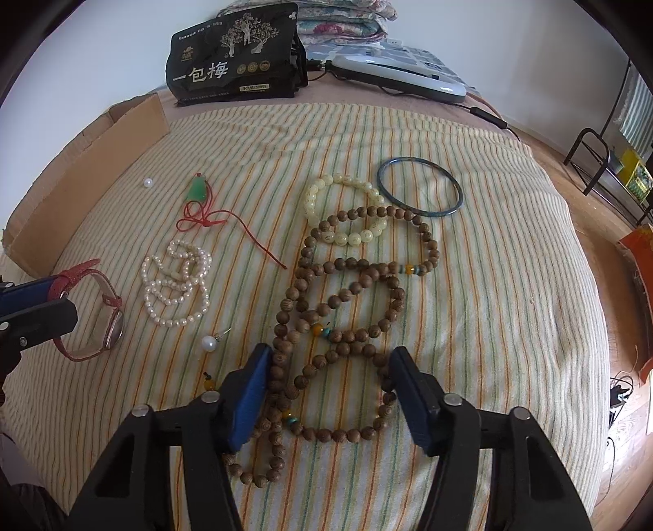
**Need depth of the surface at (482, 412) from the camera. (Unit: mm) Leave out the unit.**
68

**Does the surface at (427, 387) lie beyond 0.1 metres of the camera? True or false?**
False

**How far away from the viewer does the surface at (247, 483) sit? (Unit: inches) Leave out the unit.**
3.3

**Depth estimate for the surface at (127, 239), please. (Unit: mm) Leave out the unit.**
150

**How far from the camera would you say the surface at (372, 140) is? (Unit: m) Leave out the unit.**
0.202

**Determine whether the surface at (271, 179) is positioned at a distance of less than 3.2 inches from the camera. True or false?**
False

